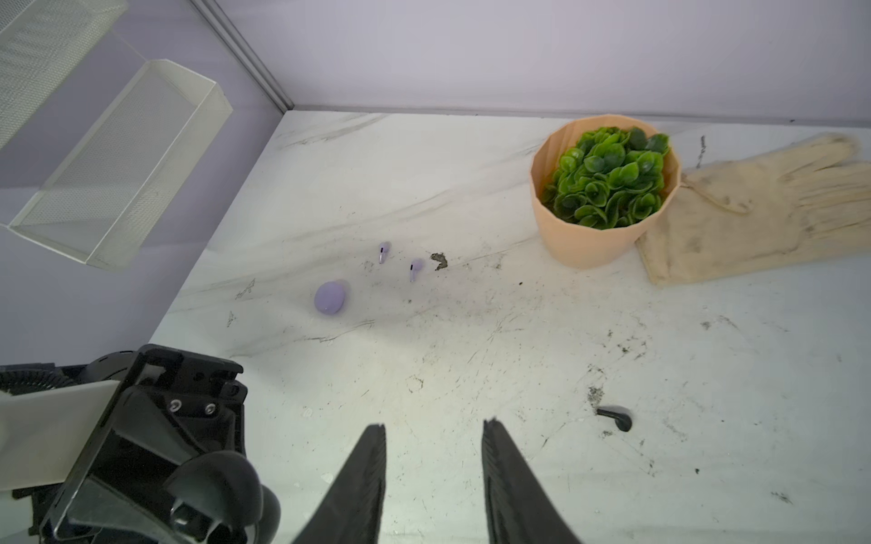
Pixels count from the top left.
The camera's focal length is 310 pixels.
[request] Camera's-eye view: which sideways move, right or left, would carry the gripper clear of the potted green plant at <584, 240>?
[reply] left
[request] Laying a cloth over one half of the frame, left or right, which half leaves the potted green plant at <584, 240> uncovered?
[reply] left
